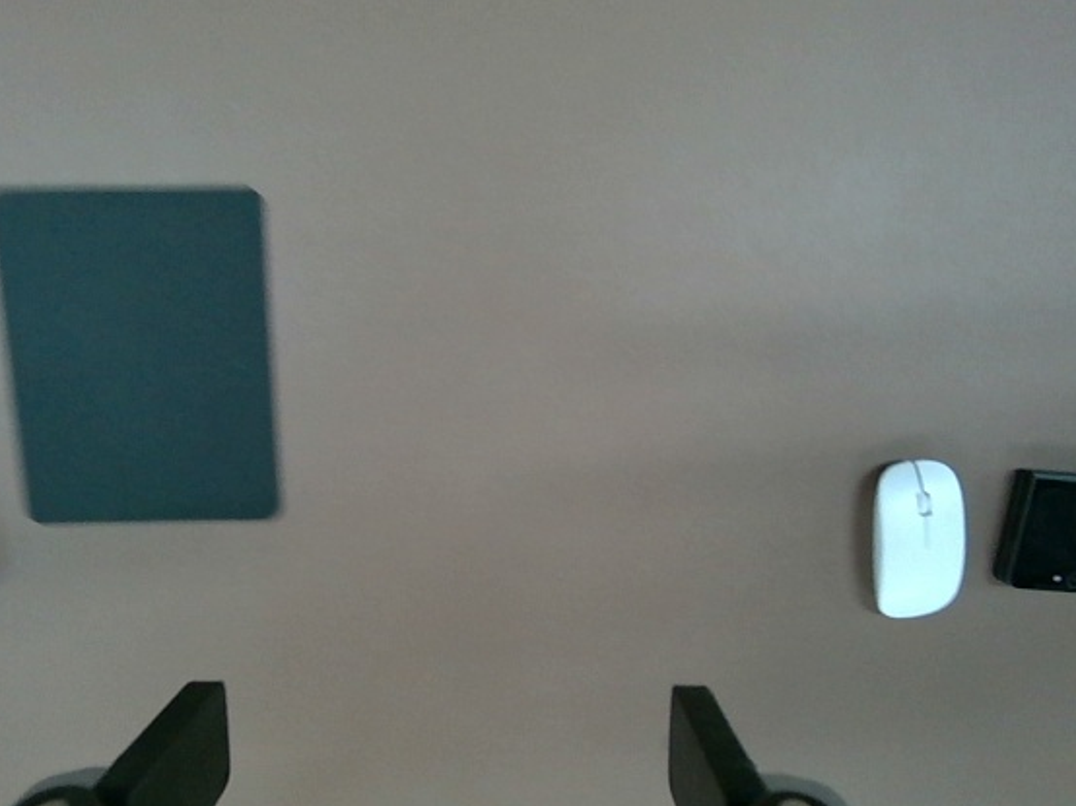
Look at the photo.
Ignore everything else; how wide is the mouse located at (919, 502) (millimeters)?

Just about 61 mm.

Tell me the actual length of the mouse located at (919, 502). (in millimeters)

It's about 107 mm long.

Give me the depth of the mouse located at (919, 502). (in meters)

About 0.493 m.

